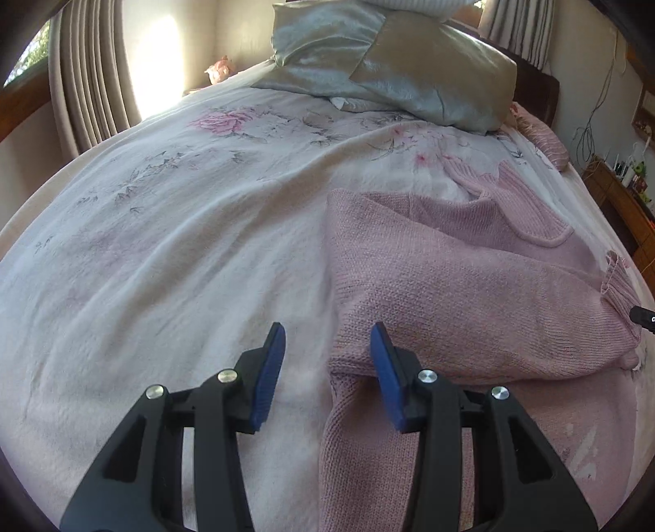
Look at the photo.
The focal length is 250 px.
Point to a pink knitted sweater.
(450, 286)
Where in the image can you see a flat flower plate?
Flat flower plate not visible.
